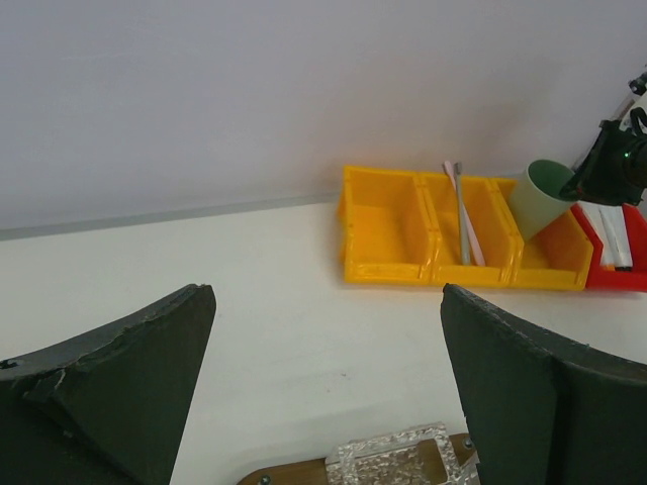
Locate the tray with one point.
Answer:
(293,472)

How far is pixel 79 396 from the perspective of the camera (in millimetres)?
72

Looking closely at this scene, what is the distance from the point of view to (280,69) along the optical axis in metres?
0.499

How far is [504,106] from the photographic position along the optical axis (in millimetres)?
655

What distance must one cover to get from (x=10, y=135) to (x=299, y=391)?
0.460m

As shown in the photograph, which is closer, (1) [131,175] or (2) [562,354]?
(2) [562,354]

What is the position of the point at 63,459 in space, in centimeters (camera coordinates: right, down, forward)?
(-4.6, 3.8, 7.0)

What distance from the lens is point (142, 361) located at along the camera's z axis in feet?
0.315

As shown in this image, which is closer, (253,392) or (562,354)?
(562,354)

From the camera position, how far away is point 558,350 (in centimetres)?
8.4

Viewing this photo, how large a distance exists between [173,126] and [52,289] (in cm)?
26.3

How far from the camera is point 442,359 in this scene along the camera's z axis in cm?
51.3

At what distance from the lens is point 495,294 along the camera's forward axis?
1.962 ft

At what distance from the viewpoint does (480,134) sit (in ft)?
2.260

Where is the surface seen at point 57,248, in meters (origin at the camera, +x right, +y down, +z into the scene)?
(-0.372, 0.002, 0.547)

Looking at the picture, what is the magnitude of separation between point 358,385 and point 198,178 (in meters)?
0.372

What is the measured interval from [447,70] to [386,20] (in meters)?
0.130

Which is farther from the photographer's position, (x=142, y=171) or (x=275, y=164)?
(x=275, y=164)

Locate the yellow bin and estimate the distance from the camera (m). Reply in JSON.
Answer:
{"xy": [389, 227], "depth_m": 0.640}
